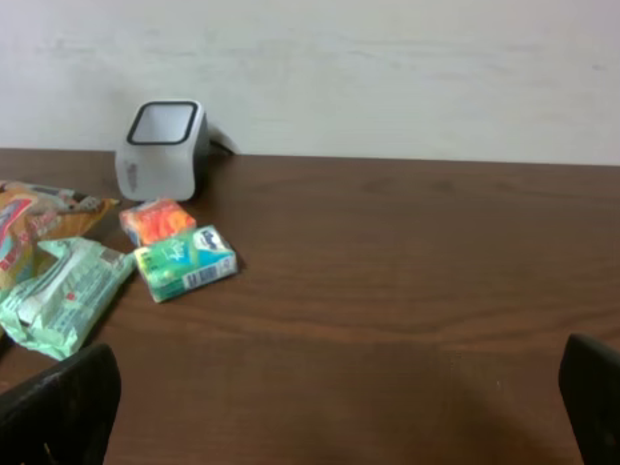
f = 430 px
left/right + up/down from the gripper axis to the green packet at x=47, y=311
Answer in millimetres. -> 200 mm left, then 109 mm down
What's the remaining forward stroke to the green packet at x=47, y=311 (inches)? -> 6.8 in
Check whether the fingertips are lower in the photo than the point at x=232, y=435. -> no
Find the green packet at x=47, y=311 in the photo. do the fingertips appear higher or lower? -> lower
